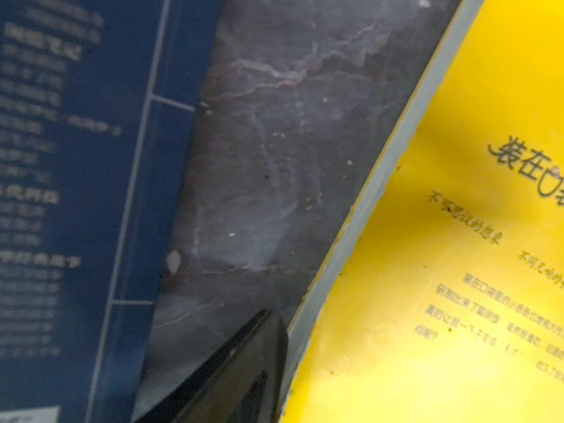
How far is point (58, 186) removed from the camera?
0.271 ft

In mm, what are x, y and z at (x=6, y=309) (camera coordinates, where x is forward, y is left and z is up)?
(84, 55, -19)

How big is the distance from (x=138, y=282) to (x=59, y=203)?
2.4 cm

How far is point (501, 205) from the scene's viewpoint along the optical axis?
0.093 metres

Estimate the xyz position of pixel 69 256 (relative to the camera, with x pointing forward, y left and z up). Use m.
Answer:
(0.086, 0.045, -0.009)

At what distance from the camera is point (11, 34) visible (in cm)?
7.4

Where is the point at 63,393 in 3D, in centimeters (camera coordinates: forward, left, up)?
(9.3, 5.0, -4.0)

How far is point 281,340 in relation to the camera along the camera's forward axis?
0.100 metres

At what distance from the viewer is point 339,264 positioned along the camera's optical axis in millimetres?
100

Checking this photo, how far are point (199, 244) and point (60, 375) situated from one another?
40 mm

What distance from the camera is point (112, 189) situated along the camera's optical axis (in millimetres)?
87

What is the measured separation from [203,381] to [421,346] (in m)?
0.068

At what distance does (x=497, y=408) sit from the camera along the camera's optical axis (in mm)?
108

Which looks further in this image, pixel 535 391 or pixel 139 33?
pixel 535 391

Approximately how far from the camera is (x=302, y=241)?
0.360 ft

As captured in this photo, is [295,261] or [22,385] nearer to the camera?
[22,385]

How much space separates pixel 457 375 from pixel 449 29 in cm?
10.8

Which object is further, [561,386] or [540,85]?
[561,386]

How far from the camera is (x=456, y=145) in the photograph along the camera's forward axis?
3.50 inches

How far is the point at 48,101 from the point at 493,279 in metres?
0.123

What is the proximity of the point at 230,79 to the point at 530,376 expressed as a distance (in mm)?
138
